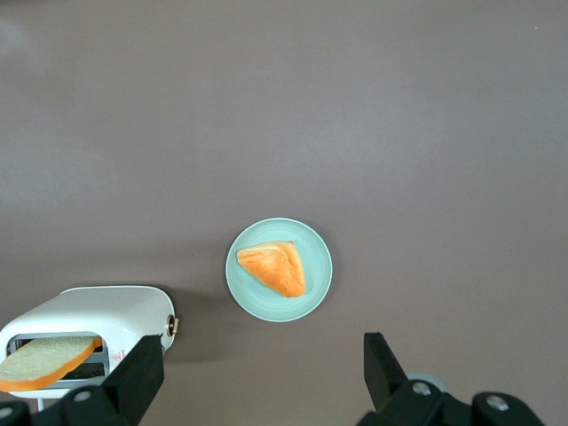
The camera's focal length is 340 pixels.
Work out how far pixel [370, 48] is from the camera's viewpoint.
0.637 meters

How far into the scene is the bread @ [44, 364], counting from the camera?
0.467 meters

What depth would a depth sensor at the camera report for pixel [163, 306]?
0.620 meters

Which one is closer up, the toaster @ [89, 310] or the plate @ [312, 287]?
the toaster

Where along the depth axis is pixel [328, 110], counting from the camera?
0.644 meters

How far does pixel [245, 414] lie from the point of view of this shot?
0.688 meters

